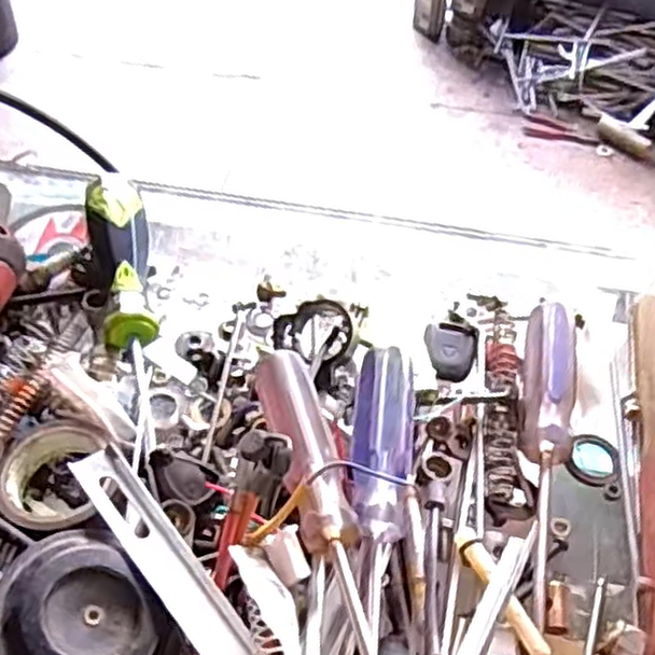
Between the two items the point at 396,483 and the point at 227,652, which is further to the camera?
the point at 396,483

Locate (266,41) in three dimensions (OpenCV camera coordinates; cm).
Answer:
(-19.2, -86.8, 263.7)

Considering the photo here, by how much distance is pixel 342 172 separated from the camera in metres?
2.114

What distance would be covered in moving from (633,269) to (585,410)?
116 millimetres

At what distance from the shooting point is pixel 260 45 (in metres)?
2.627

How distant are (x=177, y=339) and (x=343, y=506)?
0.535 feet

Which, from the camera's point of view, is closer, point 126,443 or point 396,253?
point 126,443

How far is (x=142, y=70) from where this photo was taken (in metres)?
2.463

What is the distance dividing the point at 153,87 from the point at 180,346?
6.747 feet

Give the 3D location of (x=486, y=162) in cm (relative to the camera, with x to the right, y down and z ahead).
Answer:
(41.3, -41.4, 216.6)

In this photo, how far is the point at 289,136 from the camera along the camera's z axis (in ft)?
7.305

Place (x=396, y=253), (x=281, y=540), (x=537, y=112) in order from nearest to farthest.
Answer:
(x=281, y=540) < (x=396, y=253) < (x=537, y=112)

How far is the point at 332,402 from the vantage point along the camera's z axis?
0.400 m

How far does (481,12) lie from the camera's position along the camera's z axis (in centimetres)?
244.8

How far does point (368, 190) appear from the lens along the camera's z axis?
2075 mm

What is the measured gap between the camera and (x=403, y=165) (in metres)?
2.159

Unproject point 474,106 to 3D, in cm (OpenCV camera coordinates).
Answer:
(40.6, -59.5, 233.0)

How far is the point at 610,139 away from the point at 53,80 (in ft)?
4.890

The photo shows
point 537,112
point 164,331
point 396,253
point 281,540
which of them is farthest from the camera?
point 537,112

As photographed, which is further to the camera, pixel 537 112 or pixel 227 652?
pixel 537 112

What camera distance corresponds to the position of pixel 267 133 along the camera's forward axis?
223.0cm

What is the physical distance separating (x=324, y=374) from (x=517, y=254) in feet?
0.538

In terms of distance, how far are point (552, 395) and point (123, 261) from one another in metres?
0.230
